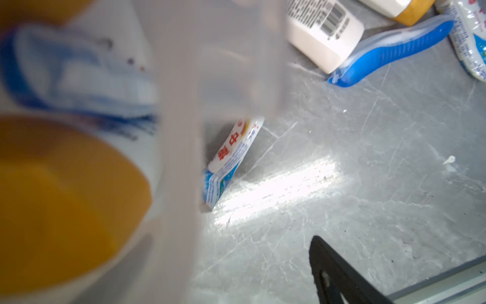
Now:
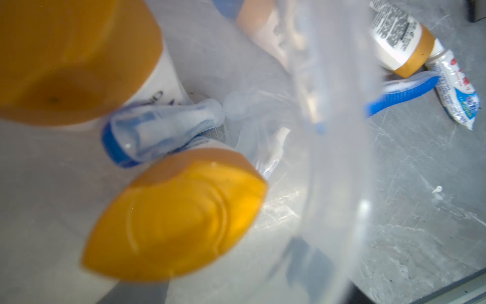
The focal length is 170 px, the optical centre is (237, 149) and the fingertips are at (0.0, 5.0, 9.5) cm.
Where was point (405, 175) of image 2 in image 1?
[410, 145]
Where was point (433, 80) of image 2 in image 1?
[446, 26]
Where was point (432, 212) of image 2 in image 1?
[443, 186]
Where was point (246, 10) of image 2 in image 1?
out of view
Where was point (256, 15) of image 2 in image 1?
out of view
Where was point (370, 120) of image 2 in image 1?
[366, 82]
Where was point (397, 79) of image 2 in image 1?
[399, 28]
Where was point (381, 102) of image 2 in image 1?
[378, 57]
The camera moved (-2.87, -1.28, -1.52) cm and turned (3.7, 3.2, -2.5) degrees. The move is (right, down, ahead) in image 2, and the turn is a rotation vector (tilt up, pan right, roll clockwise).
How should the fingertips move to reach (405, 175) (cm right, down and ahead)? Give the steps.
Same point in image 1: (410, 145)
Lens distortion: small
Without the rotation = (410, 145) rotated by (-3.7, -3.2, 2.5) degrees = (392, 163)
Parallax in x = 392 - 405 = -13 px
Pixels from centre = 392 - 237 = 155 px
Depth = (focal length × move right - pixels from centre × move ahead) / parallax = (170 × (-2.87) - 155 × (-1.52)) / (-13) = (-487.9 - (-235.6)) / (-13) = -252.3 / (-13) = 19.4 cm
Right of the camera ≈ 19.2 cm
Down from the camera ≈ 2.8 cm
From the fingertips = (right, down, depth) - fingertips = (19.2, 2.8, 19.4) - (0.0, 5.0, 9.5) = (19.2, -2.2, 9.9) cm
Between the fingers? no
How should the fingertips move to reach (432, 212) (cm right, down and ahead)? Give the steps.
Same point in image 1: (443, 186)
Lens distortion: small
Without the rotation = (443, 186) rotated by (-3.7, -3.2, 2.5) degrees = (422, 203)
Parallax in x = 422 - 432 = -10 px
Pixels from centre = 422 - 237 = 185 px
Depth = (focal length × move right - pixels from centre × move ahead) / parallax = (170 × (-2.87) - 185 × (-1.52)) / (-10) = (-487.9 - (-281.2)) / (-10) = -206.7 / (-10) = 20.7 cm
Right of the camera ≈ 23.9 cm
Down from the camera ≈ 7.2 cm
From the fingertips = (right, down, depth) - fingertips = (23.9, 7.2, 20.7) - (0.0, 5.0, 9.5) = (23.9, 2.2, 11.2) cm
Between the fingers? no
